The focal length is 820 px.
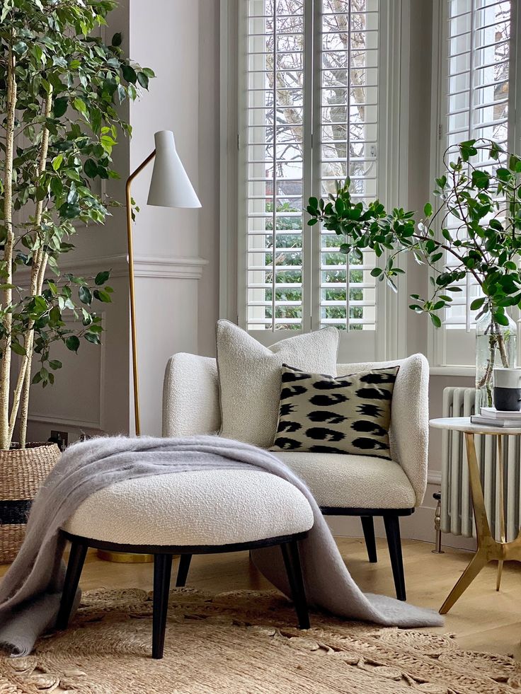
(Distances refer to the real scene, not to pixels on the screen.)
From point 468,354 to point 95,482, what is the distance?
5.98ft

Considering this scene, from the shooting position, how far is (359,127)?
354 centimetres

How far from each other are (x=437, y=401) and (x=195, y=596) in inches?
55.5

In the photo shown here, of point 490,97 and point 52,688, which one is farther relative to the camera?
point 490,97

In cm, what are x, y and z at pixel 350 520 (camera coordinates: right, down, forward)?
(38, 74, 352)

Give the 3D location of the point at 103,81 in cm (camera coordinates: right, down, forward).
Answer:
(-59, -100, 311)

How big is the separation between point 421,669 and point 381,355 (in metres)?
1.68

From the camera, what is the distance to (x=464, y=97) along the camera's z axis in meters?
3.39

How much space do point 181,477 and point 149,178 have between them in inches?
72.5

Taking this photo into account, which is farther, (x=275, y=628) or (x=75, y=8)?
(x=75, y=8)

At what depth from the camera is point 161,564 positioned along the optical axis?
2.02 meters

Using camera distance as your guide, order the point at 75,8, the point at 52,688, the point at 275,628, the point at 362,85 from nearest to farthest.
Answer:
1. the point at 52,688
2. the point at 275,628
3. the point at 75,8
4. the point at 362,85

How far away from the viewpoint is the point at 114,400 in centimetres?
363

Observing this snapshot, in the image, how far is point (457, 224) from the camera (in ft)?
11.2

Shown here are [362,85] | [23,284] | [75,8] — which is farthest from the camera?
[23,284]

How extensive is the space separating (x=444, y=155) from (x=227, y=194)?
3.16 ft

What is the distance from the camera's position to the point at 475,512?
2.49m

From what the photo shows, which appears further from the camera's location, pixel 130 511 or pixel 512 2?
pixel 512 2

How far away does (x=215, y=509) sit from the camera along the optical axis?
2025 millimetres

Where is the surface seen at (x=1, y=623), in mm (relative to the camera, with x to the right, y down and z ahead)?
(-679, 724, 2156)

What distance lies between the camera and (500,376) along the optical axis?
252 centimetres

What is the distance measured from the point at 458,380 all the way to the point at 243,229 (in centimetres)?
115

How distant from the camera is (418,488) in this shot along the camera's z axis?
262 cm
